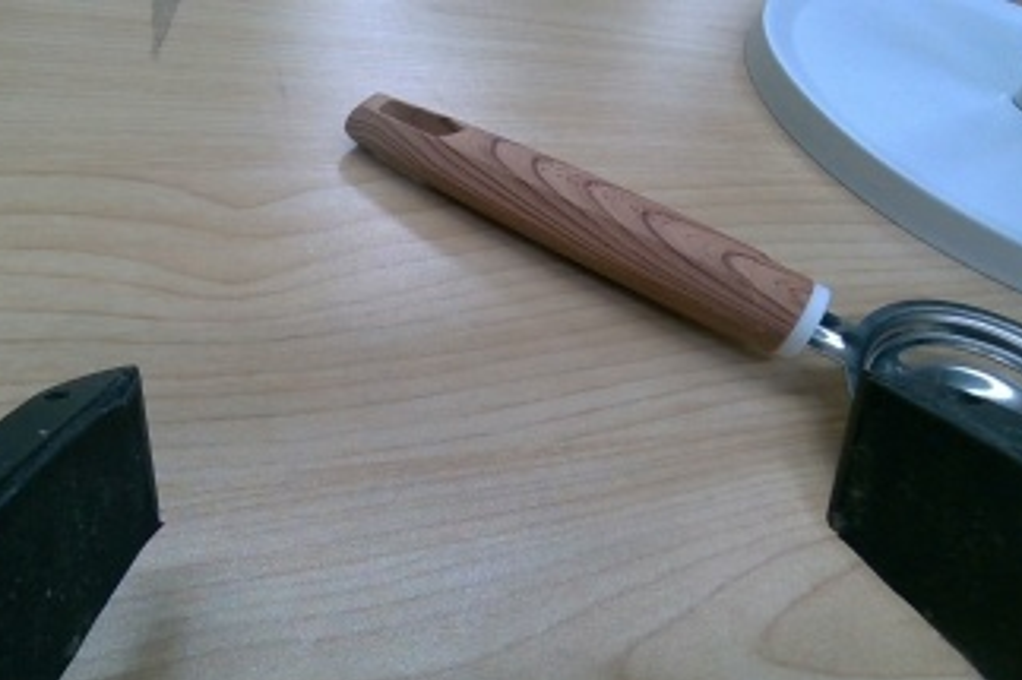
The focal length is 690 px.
Query: How wide is the brown wooden handle at 624,235, for grasping purposes? Reply in plain English.
Result: The brown wooden handle at 624,235 is approximately 18 mm in width.
Query: What would the brown wooden handle at 624,235 measure tip to tip? Reply in plain English.
Result: The estimate for the length of the brown wooden handle at 624,235 is 118 mm.
